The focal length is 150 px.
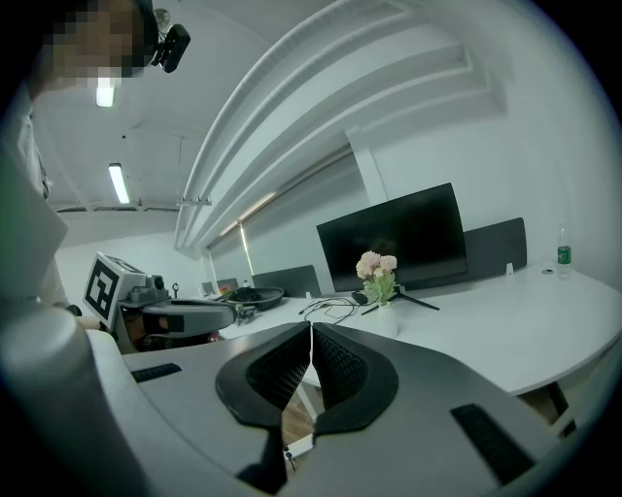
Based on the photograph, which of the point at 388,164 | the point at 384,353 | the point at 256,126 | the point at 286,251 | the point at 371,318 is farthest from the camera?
the point at 286,251

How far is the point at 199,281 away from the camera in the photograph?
2677mm

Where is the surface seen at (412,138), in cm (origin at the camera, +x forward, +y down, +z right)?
(58.5, -58.4, 53.5)

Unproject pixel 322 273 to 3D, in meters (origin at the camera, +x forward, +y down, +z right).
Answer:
(1.216, 0.217, 0.083)

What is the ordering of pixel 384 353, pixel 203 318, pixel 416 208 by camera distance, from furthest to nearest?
1. pixel 416 208
2. pixel 203 318
3. pixel 384 353

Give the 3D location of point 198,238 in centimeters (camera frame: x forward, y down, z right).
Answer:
(239.3, -17.4, -216.1)

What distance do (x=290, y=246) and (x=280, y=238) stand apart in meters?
0.149

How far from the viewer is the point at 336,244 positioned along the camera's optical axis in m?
0.681

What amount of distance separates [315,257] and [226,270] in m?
1.866

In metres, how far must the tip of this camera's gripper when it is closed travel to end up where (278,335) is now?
0.027

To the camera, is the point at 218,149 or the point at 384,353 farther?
the point at 218,149

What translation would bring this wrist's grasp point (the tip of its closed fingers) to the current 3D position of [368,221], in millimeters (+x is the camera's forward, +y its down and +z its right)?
(479, -160, 243)

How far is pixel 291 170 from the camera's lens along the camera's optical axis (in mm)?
1136

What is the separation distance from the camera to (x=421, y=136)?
556 mm

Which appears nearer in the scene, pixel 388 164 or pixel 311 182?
pixel 388 164

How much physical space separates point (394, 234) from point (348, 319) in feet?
1.369

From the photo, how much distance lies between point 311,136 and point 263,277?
1.194 metres

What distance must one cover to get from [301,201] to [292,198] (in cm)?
12.0

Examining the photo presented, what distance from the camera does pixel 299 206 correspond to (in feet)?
4.179

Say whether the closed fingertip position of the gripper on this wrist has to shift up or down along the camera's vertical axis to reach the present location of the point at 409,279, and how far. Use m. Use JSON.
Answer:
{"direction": "down", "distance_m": 0.077}

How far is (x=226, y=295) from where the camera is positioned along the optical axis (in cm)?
100.2

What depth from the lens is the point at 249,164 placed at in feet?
3.734

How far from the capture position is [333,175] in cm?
105.9

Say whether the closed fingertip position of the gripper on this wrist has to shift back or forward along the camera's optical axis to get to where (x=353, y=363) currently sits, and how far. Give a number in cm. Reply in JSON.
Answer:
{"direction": "back", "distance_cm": 4.2}

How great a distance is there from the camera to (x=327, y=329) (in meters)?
0.094

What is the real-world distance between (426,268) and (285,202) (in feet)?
4.060
